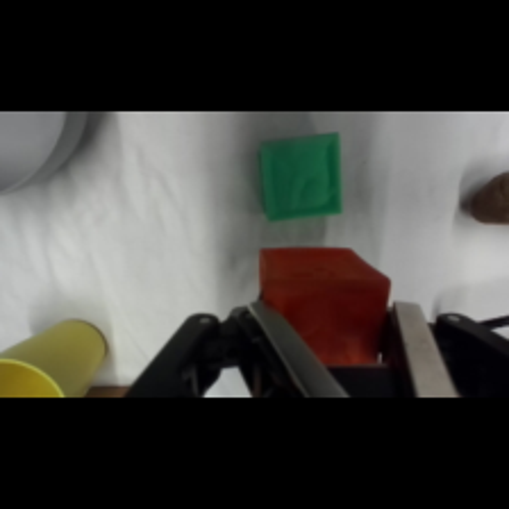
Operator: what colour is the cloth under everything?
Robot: white
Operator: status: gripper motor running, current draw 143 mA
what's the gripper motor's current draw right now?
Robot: the gripper motor is drawing 143 mA.
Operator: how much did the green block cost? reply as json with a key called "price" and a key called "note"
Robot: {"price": null, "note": "can't tell the price from a photo"}
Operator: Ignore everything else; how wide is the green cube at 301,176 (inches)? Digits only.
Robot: 2.2
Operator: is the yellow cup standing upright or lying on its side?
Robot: it's lying on its side.
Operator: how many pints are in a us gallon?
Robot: 8 pints
